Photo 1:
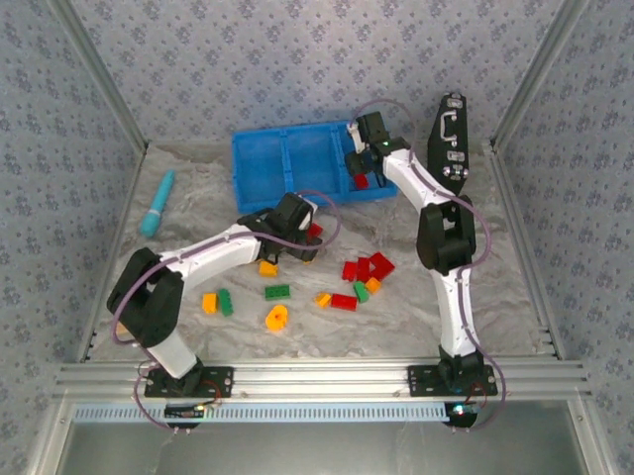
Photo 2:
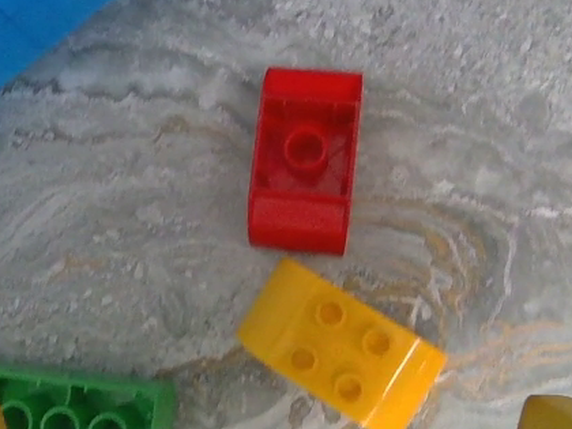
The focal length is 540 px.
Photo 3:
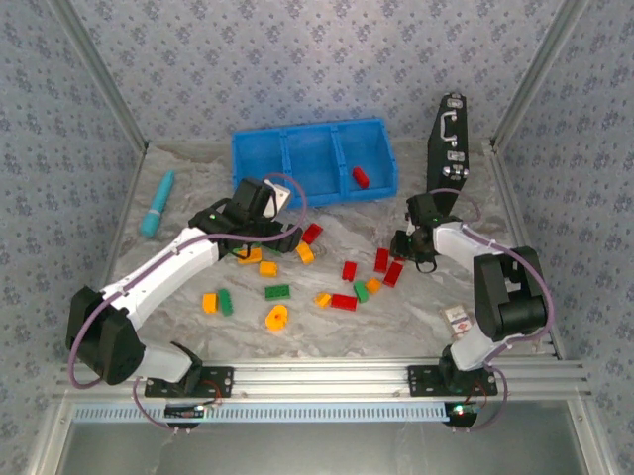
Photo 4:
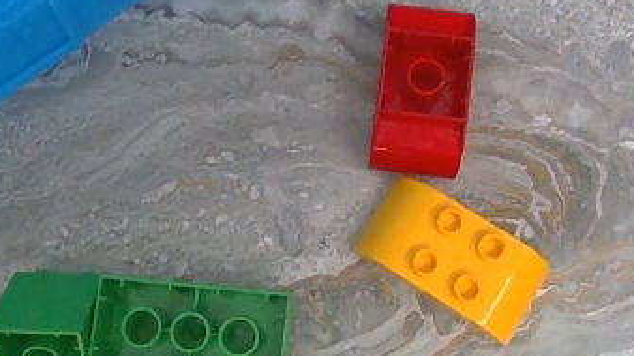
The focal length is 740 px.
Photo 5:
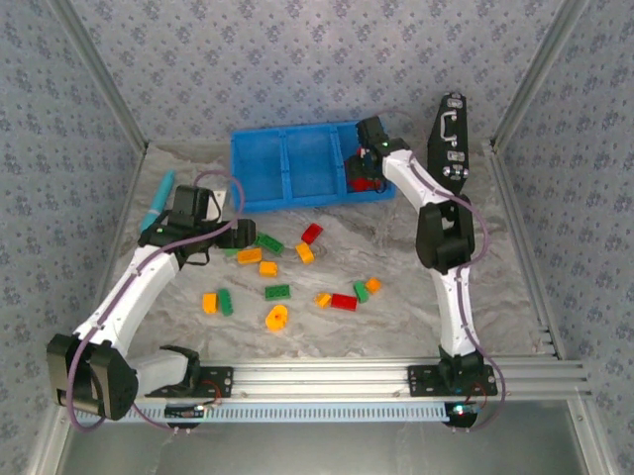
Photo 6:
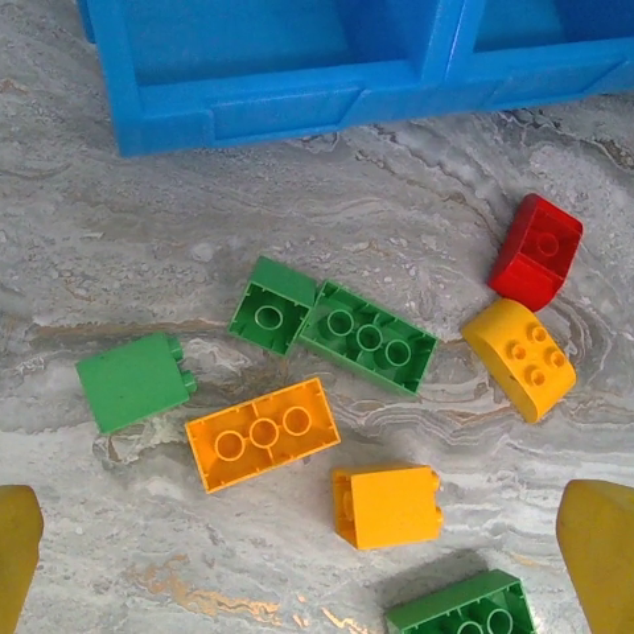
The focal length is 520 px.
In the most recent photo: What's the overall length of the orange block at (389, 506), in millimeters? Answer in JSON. {"result_mm": 50}
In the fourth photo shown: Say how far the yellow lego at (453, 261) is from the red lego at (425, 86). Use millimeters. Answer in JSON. {"result_mm": 63}
